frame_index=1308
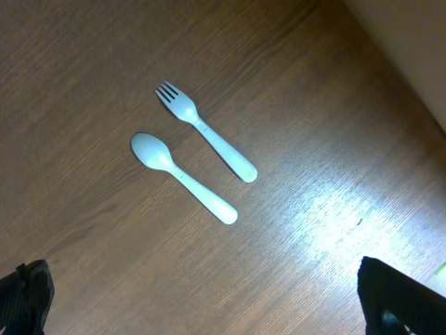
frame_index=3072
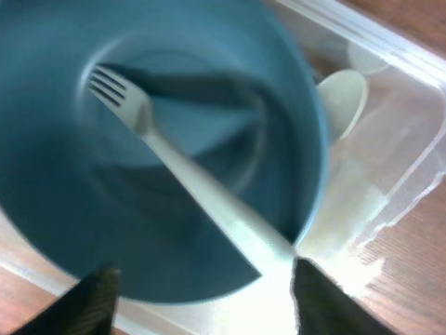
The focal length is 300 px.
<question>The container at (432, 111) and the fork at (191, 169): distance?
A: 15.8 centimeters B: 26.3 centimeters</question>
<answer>A</answer>
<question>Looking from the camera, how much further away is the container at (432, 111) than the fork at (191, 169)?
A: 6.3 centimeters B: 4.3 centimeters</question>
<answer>B</answer>
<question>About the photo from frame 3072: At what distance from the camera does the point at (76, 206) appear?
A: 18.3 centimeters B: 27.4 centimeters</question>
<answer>A</answer>
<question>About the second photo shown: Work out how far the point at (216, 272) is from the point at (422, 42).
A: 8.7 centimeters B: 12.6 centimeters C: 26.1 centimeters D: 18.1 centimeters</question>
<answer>D</answer>
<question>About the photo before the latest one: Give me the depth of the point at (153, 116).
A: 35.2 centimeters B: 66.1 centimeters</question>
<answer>A</answer>
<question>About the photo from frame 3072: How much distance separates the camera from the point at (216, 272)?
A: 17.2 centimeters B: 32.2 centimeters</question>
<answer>A</answer>
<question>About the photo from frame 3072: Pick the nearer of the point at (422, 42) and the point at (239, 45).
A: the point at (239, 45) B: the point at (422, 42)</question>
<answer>A</answer>
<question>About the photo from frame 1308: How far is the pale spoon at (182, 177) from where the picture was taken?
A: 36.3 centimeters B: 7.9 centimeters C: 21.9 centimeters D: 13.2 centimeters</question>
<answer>A</answer>
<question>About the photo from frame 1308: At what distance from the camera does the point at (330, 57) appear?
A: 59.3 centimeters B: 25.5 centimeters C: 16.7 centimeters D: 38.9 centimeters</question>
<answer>D</answer>
